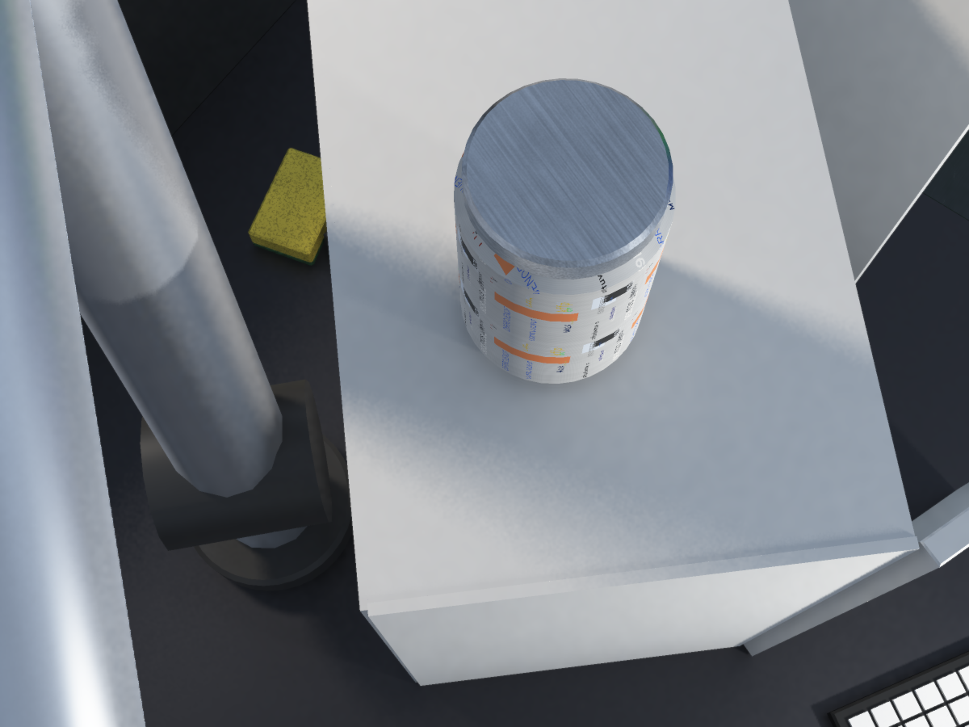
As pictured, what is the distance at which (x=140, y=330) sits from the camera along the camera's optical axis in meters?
0.629

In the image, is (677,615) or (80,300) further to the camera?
(677,615)

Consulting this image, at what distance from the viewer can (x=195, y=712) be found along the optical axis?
94.5 centimetres

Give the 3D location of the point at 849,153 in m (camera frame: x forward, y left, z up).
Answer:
(0.883, -0.264, 0.152)

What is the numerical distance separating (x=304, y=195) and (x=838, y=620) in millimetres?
567

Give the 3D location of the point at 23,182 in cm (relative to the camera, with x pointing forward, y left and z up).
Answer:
(35.4, 13.4, 5.2)

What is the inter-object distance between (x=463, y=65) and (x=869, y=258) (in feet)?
1.505

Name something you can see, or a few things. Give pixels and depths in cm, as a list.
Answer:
- jar (560,227): 45.8 cm

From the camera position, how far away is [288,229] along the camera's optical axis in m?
1.049

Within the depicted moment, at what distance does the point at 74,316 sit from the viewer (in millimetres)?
370

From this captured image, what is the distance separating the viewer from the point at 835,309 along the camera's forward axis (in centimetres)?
59.4

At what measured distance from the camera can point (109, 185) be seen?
1.757 ft

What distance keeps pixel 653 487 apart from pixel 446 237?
16.0 centimetres

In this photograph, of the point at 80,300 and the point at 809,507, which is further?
the point at 80,300

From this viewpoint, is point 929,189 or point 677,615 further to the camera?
point 929,189

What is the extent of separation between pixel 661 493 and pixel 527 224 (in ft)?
0.552

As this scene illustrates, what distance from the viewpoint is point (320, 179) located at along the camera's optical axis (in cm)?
106.4

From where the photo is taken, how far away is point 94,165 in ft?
1.711
